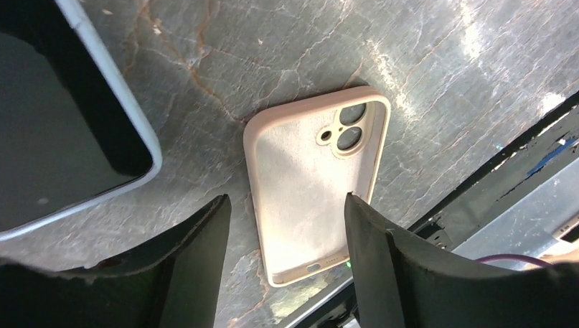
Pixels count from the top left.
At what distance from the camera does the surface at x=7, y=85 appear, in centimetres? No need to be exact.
around 9 centimetres

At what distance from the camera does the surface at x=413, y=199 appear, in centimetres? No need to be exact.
around 26 centimetres

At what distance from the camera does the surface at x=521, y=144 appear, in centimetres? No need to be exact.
around 28 centimetres

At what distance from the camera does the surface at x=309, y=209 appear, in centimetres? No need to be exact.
around 20 centimetres

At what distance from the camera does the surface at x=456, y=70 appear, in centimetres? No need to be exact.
around 18 centimetres

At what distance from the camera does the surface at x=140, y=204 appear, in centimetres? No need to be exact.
around 15 centimetres

